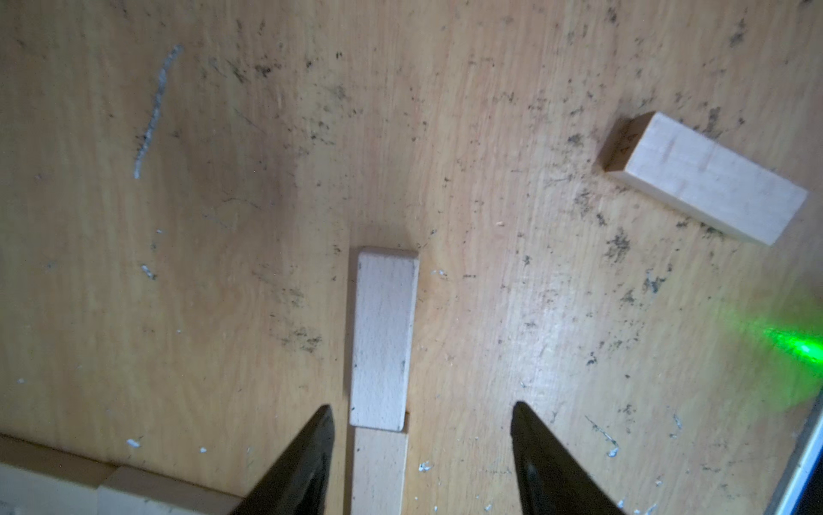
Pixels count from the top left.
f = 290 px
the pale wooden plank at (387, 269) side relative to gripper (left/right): left
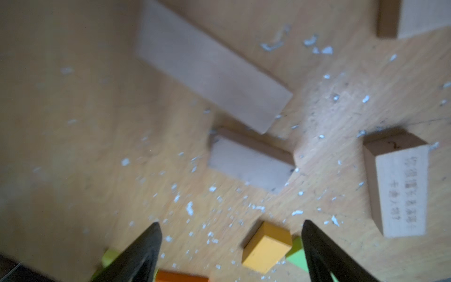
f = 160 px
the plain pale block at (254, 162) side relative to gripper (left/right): right
